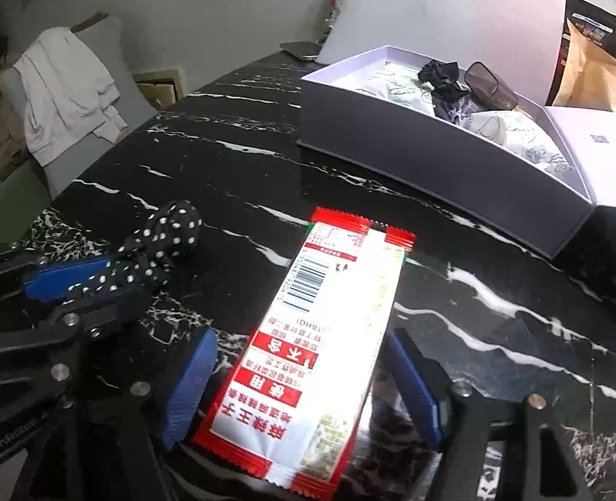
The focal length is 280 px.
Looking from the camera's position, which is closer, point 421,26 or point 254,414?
point 254,414

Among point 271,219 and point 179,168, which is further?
point 179,168

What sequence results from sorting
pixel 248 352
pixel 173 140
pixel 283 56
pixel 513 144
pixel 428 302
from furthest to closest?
1. pixel 283 56
2. pixel 173 140
3. pixel 513 144
4. pixel 428 302
5. pixel 248 352

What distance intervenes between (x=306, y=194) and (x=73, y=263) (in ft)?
0.48

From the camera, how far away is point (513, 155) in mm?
131

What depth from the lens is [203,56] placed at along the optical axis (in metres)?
0.67

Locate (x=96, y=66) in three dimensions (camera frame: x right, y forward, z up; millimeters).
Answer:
(-642, 545, 572)

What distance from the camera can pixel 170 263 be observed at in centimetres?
13.7

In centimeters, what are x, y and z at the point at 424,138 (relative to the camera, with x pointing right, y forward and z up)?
(7.5, 16.1, 7.2)

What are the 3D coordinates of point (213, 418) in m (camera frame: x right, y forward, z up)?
(-0.039, 0.098, -0.069)

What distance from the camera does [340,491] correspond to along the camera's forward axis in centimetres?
8.2

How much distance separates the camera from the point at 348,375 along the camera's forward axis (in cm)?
10.9

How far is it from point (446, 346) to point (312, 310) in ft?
0.23

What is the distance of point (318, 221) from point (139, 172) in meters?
0.16

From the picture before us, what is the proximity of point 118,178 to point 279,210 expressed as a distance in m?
0.15

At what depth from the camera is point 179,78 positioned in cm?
74.9

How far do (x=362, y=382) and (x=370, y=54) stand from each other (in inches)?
12.34

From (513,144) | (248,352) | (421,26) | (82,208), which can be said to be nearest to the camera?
(248,352)

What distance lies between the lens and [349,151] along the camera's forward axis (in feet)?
0.66

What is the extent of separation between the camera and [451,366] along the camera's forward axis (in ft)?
0.38

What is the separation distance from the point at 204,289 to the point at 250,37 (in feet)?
2.41

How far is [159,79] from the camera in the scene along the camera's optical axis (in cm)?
76.6

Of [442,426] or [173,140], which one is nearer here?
[442,426]
